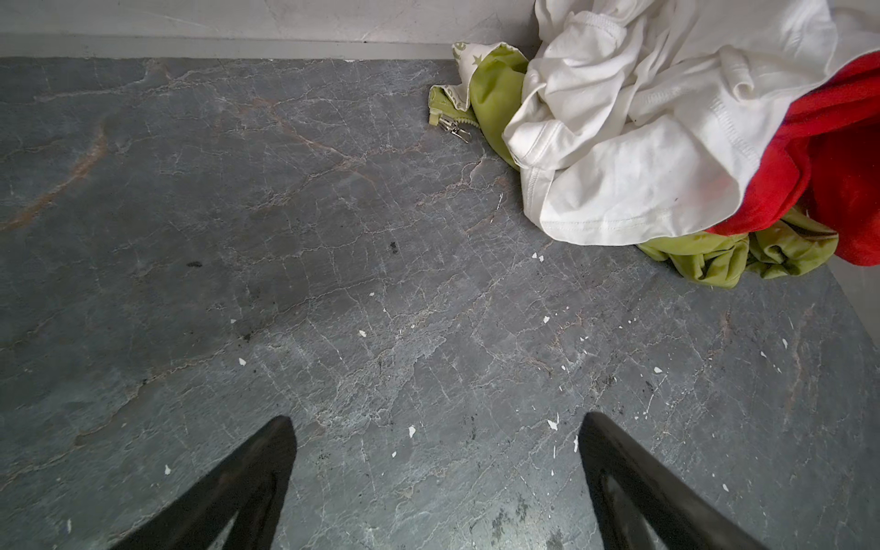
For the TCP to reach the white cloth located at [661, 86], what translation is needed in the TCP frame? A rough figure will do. right 7 inches, up 4 inches, forward 9 inches
